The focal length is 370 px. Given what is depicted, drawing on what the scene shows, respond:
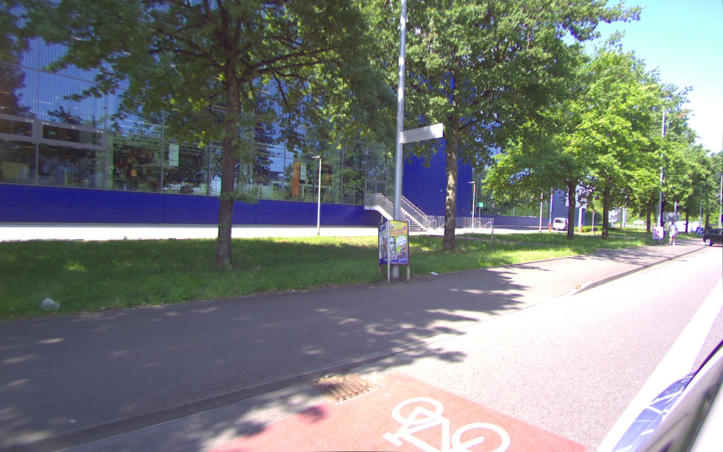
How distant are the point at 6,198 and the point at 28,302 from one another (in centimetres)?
1660

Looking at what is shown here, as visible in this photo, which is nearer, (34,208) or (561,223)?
(34,208)

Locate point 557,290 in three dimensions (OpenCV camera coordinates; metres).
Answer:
(4.26, 1.41, 7.95)

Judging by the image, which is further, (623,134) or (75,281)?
(623,134)

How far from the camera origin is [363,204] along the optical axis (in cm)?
3188

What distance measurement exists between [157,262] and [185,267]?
3.99 ft

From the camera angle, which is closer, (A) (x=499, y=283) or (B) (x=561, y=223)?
(A) (x=499, y=283)

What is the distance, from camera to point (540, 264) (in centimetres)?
1134

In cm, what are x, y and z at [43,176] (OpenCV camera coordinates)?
(-1476, -203, 1760)

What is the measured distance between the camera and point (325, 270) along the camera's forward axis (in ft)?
24.3

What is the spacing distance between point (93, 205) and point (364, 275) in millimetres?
17485

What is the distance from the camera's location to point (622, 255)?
15.7 metres

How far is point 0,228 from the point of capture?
1517 centimetres

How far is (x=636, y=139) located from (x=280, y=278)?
92.5ft

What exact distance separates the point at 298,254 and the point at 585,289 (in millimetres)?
8407

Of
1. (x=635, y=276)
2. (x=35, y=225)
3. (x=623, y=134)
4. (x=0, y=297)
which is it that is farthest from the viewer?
(x=623, y=134)

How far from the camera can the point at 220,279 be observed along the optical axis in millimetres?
7361

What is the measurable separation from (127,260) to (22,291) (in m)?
4.43

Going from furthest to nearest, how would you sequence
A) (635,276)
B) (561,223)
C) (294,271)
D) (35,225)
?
(561,223) → (35,225) → (635,276) → (294,271)

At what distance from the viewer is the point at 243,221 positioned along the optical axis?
80.1ft

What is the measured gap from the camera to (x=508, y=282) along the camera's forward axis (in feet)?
27.8

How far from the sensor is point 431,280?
8176 mm

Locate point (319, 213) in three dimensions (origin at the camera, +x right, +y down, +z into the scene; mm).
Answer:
(-2856, -585, 28582)
